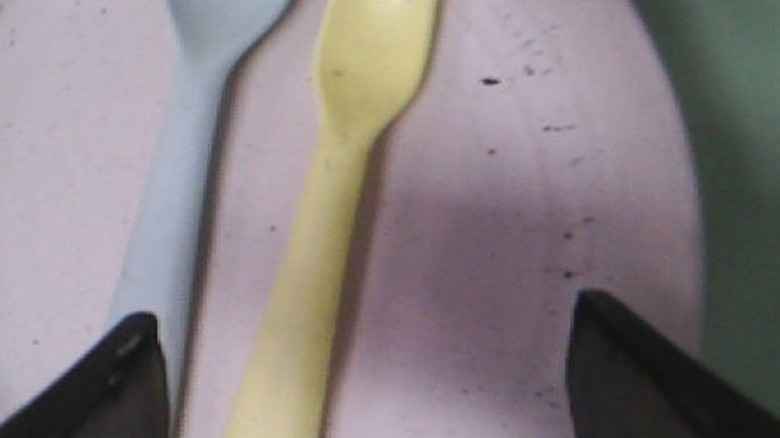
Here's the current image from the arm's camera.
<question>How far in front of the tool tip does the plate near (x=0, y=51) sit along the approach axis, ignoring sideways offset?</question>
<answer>0.103 m</answer>
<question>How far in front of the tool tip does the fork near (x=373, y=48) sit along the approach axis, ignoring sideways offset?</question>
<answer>0.086 m</answer>
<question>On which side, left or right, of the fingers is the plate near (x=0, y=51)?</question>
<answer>left</answer>
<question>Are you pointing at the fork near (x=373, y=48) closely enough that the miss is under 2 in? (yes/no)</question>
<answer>yes</answer>
